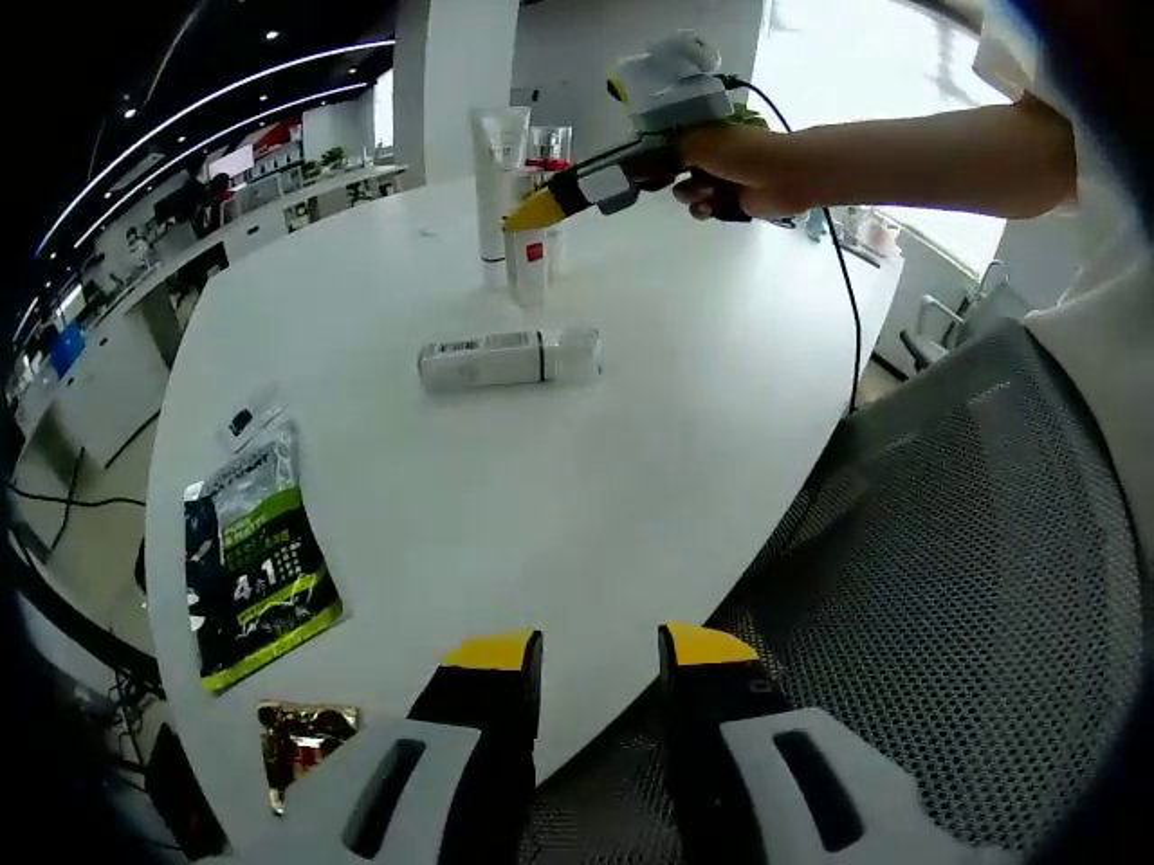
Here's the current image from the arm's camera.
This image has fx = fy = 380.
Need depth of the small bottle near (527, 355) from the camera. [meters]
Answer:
0.233m
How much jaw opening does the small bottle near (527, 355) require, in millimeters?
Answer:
32mm
